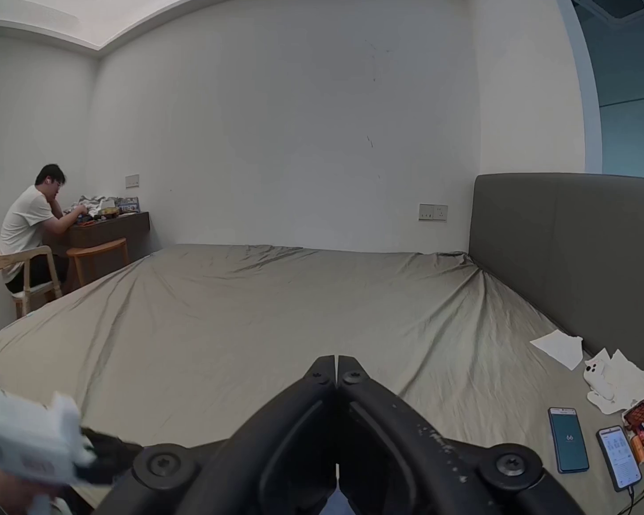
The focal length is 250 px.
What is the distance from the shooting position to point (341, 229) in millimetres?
1474

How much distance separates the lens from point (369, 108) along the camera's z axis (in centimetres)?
125.7

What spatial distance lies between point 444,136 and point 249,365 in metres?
1.475

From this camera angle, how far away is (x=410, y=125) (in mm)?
1251

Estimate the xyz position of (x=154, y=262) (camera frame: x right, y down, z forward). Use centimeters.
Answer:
(-95.7, 3.4, 123.9)

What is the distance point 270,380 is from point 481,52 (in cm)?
190.4

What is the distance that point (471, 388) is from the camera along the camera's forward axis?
16.86 inches

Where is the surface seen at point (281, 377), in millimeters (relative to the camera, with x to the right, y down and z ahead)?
(-92, 261, 506)

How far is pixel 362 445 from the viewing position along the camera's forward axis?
70 millimetres

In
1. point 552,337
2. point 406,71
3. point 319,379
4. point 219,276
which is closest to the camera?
point 319,379

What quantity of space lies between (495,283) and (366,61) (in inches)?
55.39

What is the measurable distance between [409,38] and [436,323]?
1.601 m

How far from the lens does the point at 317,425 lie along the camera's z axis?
0.073 metres

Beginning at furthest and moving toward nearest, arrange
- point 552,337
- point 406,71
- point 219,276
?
point 406,71, point 219,276, point 552,337

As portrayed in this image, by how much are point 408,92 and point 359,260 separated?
3.353ft

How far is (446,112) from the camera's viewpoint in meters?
1.193

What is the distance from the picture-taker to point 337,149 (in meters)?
1.350

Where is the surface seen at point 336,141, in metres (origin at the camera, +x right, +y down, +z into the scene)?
(0.078, -0.661, 1.338)

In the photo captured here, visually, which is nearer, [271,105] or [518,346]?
[518,346]

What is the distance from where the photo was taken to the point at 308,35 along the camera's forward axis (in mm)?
1158

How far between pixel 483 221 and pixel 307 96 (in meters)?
1.226

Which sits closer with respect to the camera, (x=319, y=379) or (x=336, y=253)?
(x=319, y=379)
